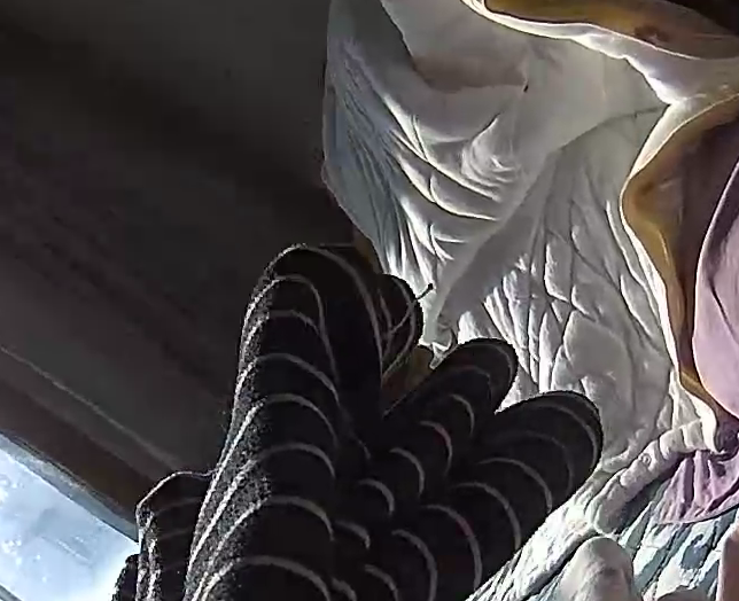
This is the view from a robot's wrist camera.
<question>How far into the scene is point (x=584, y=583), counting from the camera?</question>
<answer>Its depth is about 36.6 cm.</answer>
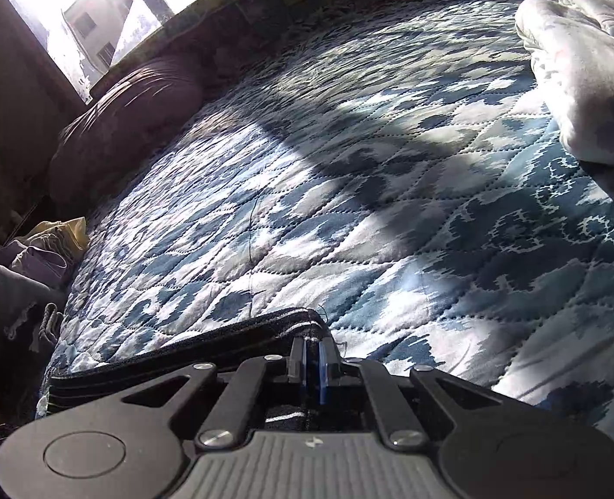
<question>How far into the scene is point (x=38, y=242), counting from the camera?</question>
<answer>Its depth is about 51.0 cm.</answer>
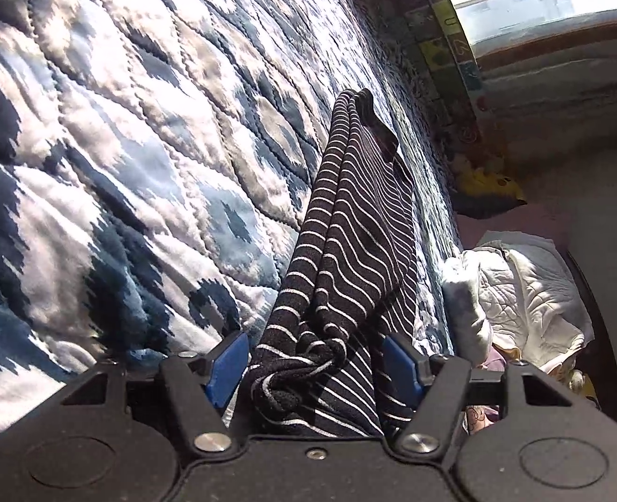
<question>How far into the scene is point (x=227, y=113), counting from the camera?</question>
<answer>Its depth is about 18.2 cm.</answer>
